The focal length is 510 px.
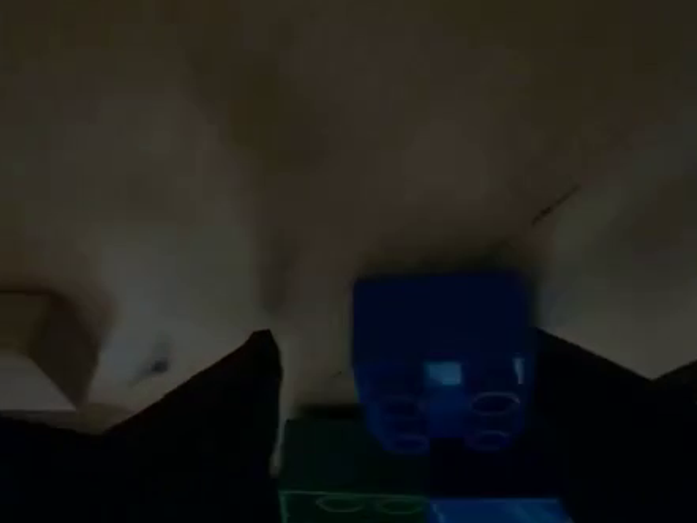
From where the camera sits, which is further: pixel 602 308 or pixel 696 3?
pixel 602 308

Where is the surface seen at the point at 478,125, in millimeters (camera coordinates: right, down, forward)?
(19, -20, 74)

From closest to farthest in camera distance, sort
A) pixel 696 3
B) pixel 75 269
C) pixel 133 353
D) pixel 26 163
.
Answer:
1. pixel 696 3
2. pixel 26 163
3. pixel 75 269
4. pixel 133 353

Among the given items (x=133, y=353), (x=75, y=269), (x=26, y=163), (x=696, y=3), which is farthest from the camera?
(x=133, y=353)

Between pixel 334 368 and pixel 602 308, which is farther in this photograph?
pixel 334 368

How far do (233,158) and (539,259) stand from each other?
0.188ft

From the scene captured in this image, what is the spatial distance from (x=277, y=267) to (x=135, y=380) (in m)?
0.063

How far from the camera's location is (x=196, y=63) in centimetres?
6.8

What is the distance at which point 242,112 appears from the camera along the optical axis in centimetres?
7.4

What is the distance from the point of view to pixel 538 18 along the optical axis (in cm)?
6.2

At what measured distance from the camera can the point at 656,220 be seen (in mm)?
87

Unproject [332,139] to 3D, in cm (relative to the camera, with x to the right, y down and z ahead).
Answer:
(-0.2, -1.8, 7.7)

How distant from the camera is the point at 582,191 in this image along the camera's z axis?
0.269 ft

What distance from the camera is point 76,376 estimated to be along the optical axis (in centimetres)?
11.8

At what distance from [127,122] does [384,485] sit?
0.096 m

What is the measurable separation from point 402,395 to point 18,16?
0.076 m

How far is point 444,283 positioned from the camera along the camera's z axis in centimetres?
9.4

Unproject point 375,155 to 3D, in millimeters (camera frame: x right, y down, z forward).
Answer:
(4, -16, 79)

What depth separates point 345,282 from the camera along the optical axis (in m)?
0.101

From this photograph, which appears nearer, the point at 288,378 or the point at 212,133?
the point at 212,133

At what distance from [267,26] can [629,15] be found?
4.4cm

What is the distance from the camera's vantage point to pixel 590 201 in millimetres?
83

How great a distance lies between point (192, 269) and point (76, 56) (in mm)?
45
